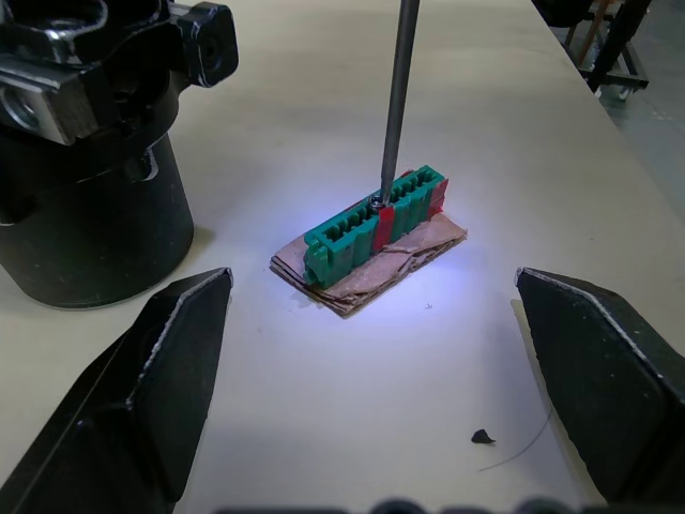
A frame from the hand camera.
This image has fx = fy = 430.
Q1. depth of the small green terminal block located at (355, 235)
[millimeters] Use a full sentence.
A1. The camera sees the small green terminal block located at (355, 235) at a depth of 103 millimeters.

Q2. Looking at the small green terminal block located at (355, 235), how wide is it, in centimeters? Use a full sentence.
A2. The width across the small green terminal block located at (355, 235) works out to 1.4 centimeters.

